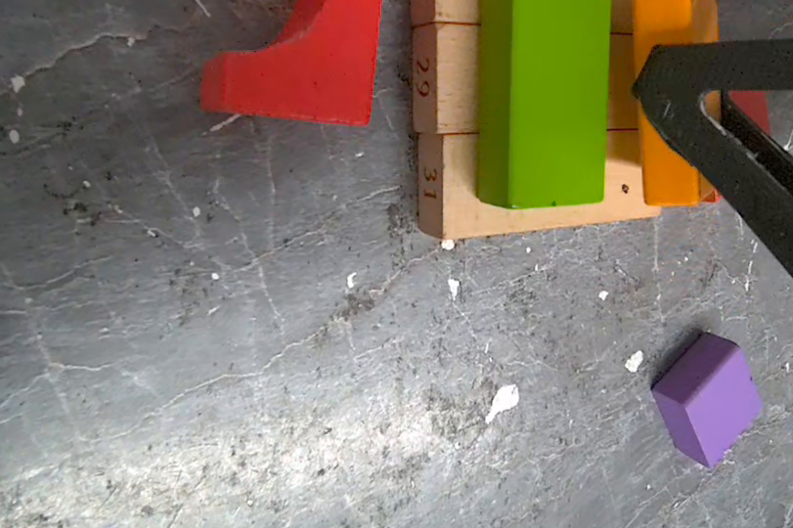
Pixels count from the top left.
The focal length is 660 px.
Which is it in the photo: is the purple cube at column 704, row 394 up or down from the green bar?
down
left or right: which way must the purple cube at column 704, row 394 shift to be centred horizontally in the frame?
left
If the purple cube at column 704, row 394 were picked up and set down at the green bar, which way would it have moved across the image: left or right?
left
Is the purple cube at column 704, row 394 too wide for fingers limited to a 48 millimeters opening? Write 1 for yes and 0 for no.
0
